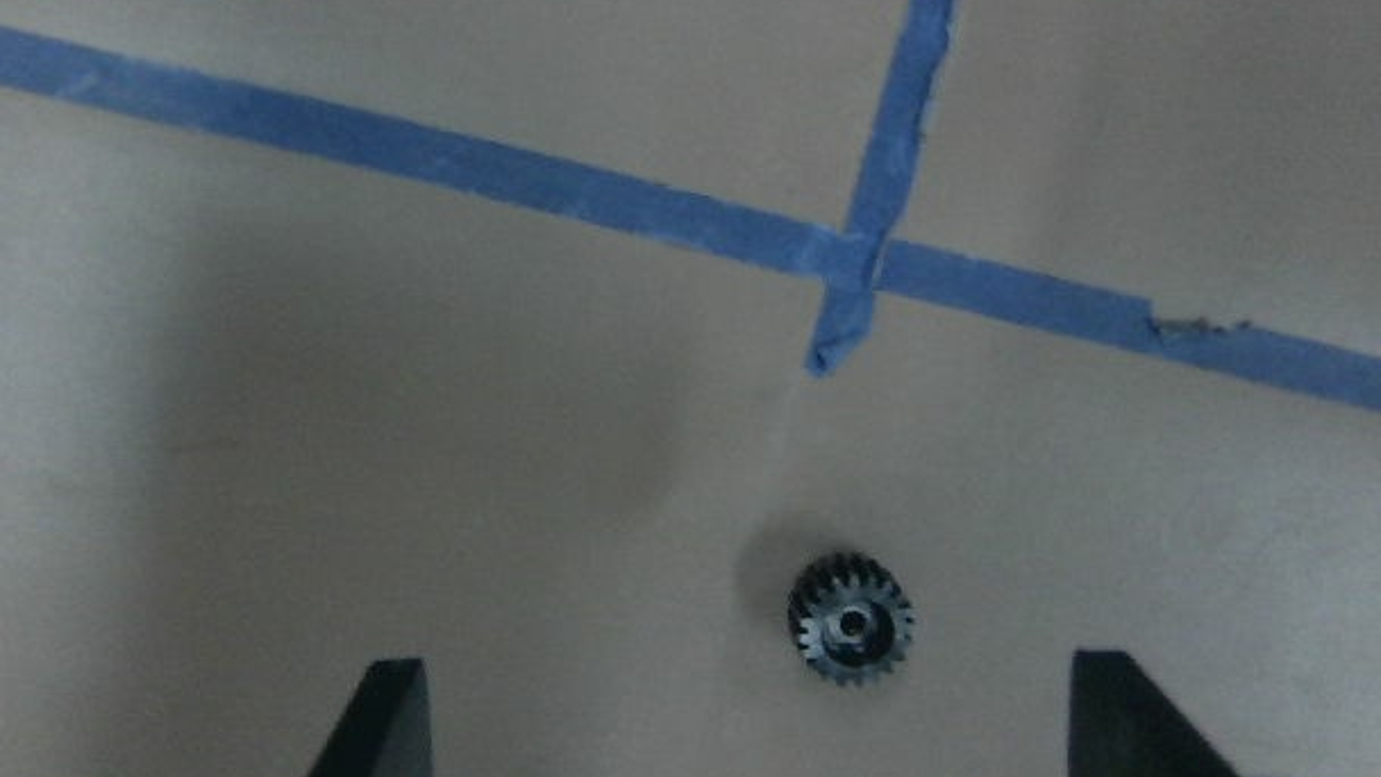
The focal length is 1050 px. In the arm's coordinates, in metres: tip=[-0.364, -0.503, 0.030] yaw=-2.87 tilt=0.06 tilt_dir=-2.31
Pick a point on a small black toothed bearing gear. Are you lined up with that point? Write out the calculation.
Small black toothed bearing gear: pixel (848, 612)
Going straight down, the gripper lands at: (717, 586)
Error right in the picture ≈ 0.024 m
Error up in the picture ≈ -0.004 m
Picture right, in the arm's axes = (cos(yaw), sin(yaw)) = (cos(-2.87), sin(-2.87)) = (-0.963, -0.268)
Picture up, in the arm's axes = (-sin(yaw), cos(yaw)) = (0.268, -0.963)
Move = error right · picture right + error up · picture up = 0.024 · (-0.963, -0.268) + (-0.004) · (0.268, -0.963) = (-0.024, -0.003) m
Target = tip + move = (-0.364, -0.503) + (-0.024, -0.003) = (-0.388, -0.506) m
Distance to move = √((-0.024)² + (-0.003)²) = 0.024 m
Lined up (within 0.02 m)? 0.024 ≥ 0.02, so no
